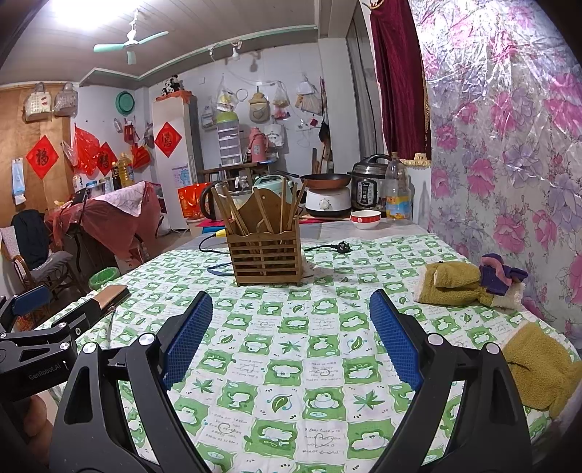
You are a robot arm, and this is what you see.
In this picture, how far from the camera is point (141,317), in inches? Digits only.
13.4
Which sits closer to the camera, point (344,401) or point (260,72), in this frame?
point (344,401)
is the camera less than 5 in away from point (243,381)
no
